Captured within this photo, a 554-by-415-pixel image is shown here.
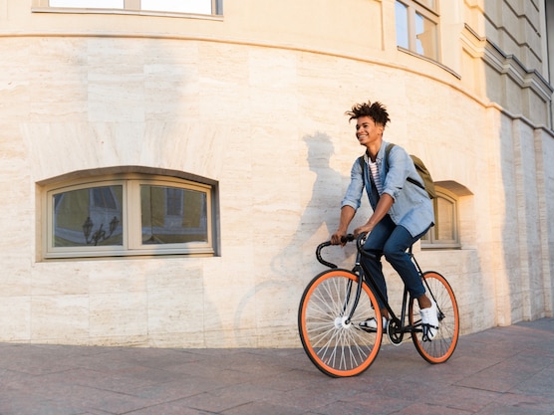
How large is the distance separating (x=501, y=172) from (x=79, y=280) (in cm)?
669

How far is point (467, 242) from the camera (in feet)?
29.1

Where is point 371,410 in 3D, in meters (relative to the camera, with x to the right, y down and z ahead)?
(0.56, 1.20, 3.74)

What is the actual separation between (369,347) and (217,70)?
3.17 meters

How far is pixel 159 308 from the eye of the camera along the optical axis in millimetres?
5977

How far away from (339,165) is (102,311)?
9.44 ft

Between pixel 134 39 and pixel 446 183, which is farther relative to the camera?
pixel 446 183

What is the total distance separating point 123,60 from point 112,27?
367 millimetres

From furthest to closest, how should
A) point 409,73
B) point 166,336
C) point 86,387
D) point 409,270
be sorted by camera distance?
point 409,73, point 166,336, point 409,270, point 86,387

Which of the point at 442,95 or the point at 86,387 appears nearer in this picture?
the point at 86,387

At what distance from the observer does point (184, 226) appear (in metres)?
6.46

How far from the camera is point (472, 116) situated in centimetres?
910

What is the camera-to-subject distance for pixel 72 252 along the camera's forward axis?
6133mm

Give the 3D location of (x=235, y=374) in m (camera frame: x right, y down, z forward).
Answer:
(-0.31, 1.26, 4.76)

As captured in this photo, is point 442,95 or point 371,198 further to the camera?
point 442,95

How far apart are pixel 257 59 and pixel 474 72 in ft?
15.3

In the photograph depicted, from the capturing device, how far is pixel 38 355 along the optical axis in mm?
5175

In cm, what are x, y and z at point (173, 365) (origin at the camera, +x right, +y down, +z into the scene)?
(-82, 125, 502)

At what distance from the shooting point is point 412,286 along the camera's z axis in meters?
5.13

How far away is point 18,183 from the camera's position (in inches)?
234

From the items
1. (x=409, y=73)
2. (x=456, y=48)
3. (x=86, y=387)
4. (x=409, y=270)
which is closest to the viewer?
(x=86, y=387)

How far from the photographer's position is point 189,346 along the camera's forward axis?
599cm

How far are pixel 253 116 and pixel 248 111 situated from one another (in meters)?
0.07
